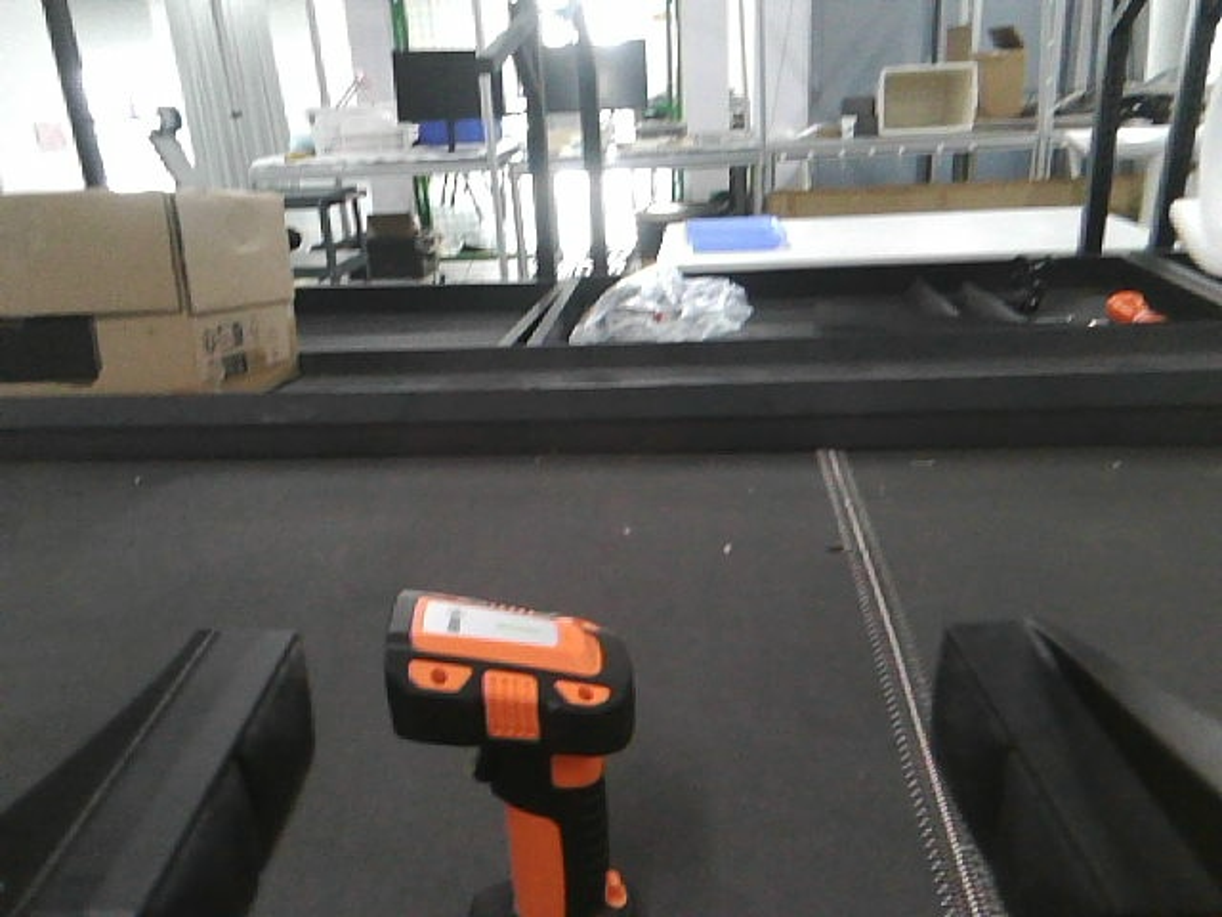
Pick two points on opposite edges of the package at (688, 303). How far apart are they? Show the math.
Actual span ≈ 29.5 cm
Edges: (593, 305), (746, 302)
Apparent span = √((746 − 593)² + (305 − 302)²) = 153 px
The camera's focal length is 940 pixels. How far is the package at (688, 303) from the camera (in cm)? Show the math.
Depth = focal length × actual span / apparent span = 940 × 29.5 / 153 = 181.2 cm
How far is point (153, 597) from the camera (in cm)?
79.2
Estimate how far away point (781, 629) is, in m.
0.687
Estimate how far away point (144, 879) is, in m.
0.075
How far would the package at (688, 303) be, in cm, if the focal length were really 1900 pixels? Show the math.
Depth = focal length × actual span / apparent span = 1900 × 29.5 / 153 = 366.3 cm
